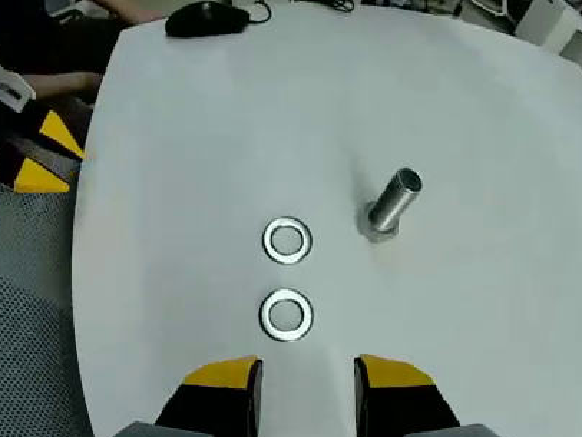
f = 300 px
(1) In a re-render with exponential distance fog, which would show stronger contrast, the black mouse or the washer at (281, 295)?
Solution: the washer
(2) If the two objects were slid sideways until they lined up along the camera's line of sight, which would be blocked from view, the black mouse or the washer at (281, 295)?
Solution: the black mouse
